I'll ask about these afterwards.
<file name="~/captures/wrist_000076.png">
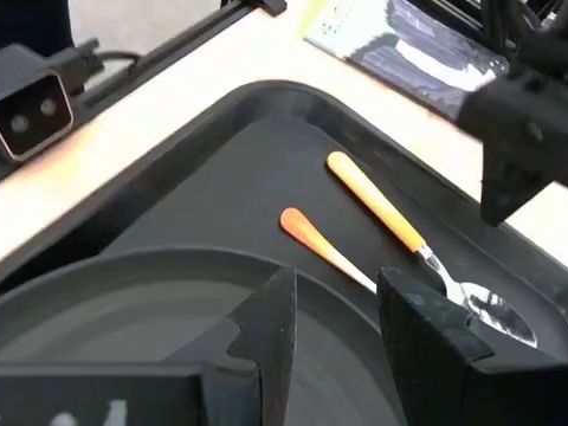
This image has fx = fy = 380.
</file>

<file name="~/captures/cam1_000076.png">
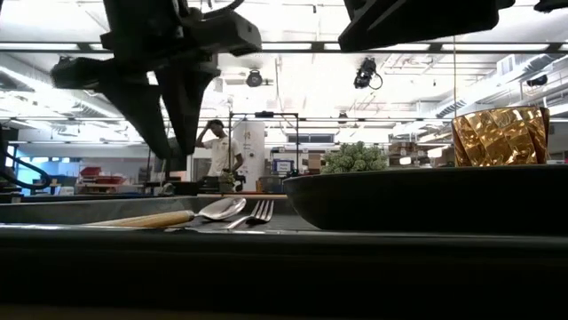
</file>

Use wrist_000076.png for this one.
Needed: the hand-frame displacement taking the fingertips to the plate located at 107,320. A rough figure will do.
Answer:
108 mm left, then 58 mm down, then 62 mm forward.
